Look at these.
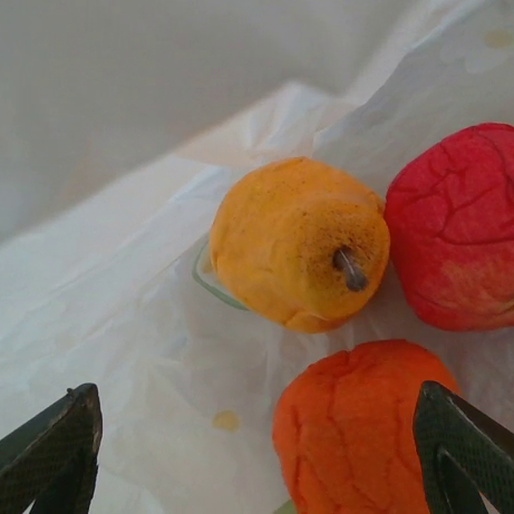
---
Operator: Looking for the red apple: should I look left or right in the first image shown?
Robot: Right.
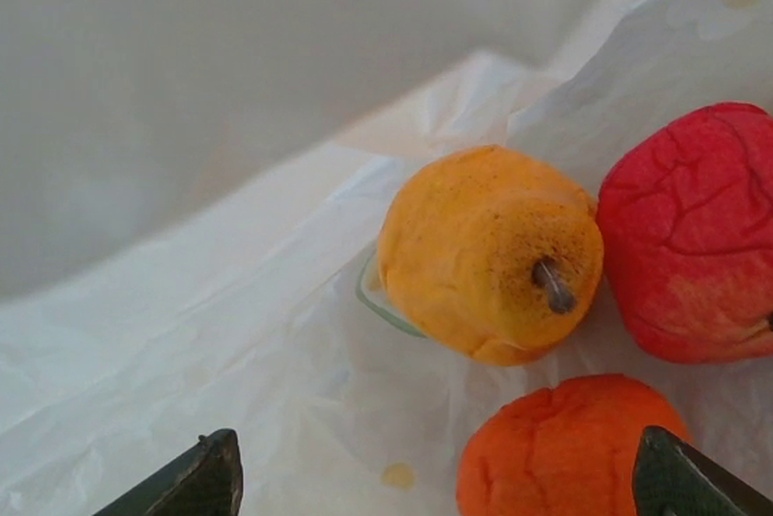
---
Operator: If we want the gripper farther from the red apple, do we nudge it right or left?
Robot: Left.
